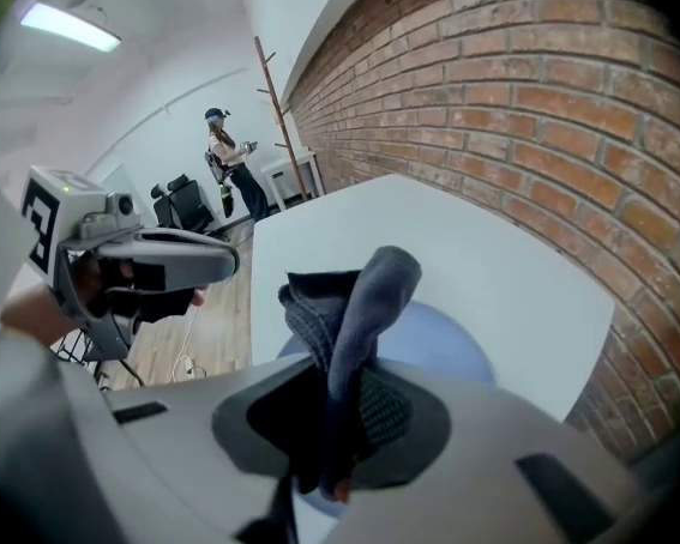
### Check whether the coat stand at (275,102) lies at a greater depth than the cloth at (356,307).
Yes.

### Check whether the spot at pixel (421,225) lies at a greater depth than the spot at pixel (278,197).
No.

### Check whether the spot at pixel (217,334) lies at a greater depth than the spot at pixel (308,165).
No.

